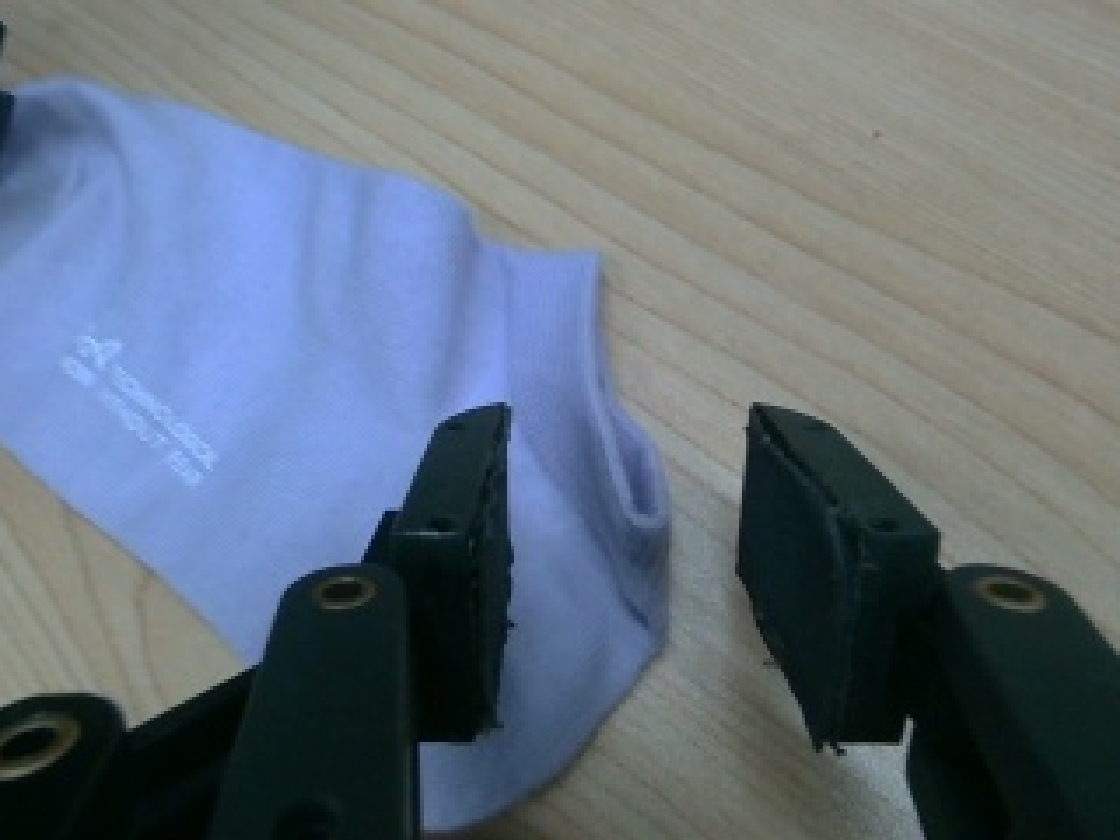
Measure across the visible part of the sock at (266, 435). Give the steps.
True size ≈ 8.1 cm
Opposite edges: (151, 565), (468, 210)
Size in the image = √((468 - 151)² + (565 - 210)²) = 476 px
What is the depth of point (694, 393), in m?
0.133
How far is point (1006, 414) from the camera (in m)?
0.125
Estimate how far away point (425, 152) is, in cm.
16.4
